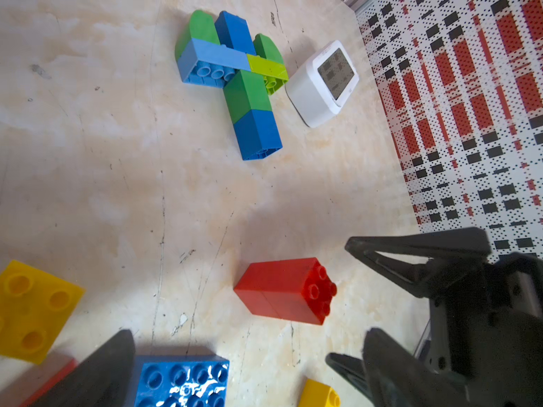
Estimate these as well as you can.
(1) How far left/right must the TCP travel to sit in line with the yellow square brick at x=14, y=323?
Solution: Measured left/right from the fingertips, the yellow square brick at x=14, y=323 sits 9.7 cm to the left.
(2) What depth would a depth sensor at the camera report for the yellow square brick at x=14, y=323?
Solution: Measured from the camera, the yellow square brick at x=14, y=323 is 9.8 cm away.
